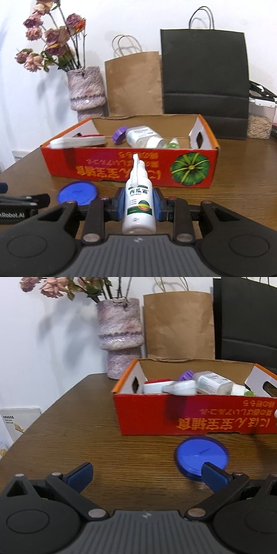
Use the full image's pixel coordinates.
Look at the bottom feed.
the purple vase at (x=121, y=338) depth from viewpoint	16 in
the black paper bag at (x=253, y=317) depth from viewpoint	13 in
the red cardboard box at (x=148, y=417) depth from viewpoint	9 in
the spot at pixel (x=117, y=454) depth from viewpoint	9 in
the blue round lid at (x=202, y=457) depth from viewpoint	7 in
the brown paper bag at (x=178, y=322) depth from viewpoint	16 in
